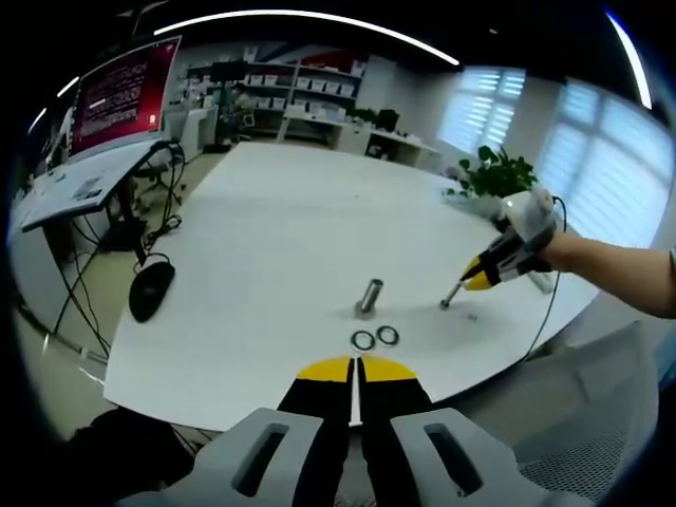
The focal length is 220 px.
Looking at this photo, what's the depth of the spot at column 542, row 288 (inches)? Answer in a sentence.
The camera sees the spot at column 542, row 288 at a depth of 22.0 inches.
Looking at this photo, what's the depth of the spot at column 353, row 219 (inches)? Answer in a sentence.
The camera sees the spot at column 353, row 219 at a depth of 22.2 inches.
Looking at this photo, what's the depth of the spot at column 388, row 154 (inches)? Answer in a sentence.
The camera sees the spot at column 388, row 154 at a depth of 153.4 inches.
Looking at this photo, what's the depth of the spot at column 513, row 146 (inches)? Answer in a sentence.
The camera sees the spot at column 513, row 146 at a depth of 91.0 inches.
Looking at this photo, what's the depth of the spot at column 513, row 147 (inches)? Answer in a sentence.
The camera sees the spot at column 513, row 147 at a depth of 91.0 inches.
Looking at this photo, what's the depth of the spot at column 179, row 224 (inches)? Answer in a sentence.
The camera sees the spot at column 179, row 224 at a depth of 14.7 inches.
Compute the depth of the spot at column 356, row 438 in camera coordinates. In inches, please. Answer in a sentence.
The camera sees the spot at column 356, row 438 at a depth of 7.6 inches.
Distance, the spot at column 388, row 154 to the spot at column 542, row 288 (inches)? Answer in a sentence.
Going straight from the spot at column 388, row 154 to the spot at column 542, row 288 covers 154.5 inches.
